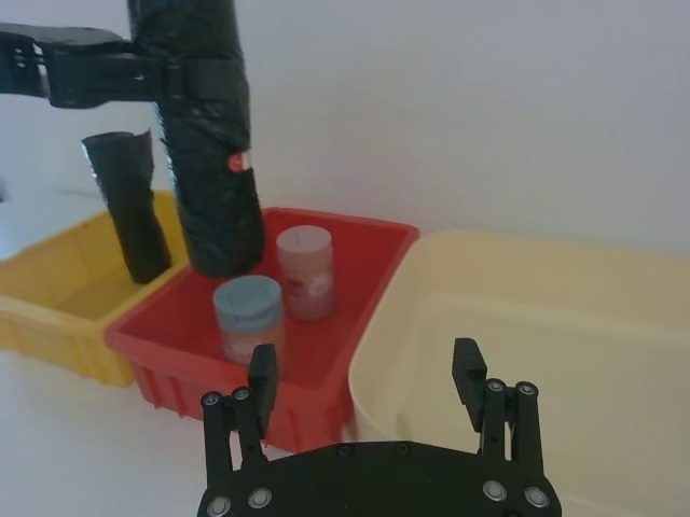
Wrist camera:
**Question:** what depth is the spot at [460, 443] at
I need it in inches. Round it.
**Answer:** Estimated at 12 inches.

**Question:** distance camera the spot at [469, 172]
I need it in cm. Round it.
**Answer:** Close to 46 centimeters.

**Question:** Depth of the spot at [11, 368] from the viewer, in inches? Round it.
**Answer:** Roughly 15 inches from the viewpoint.

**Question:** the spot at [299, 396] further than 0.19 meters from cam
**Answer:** Yes.

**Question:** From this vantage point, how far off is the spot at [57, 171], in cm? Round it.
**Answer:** It's roughly 71 centimeters from the lens.

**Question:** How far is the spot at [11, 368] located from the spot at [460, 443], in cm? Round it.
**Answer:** Around 38 centimeters.

